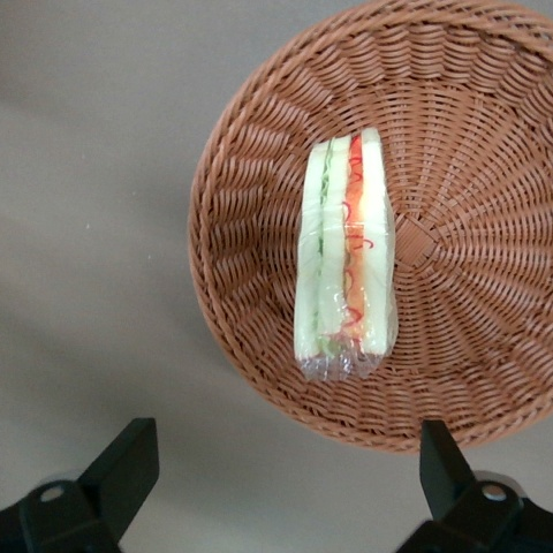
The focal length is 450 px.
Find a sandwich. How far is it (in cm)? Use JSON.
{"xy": [345, 257], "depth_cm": 23.9}
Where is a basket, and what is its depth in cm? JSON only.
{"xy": [529, 149], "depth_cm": 29.9}
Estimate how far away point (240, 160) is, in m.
0.287
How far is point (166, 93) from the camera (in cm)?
31.7
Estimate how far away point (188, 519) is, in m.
0.421
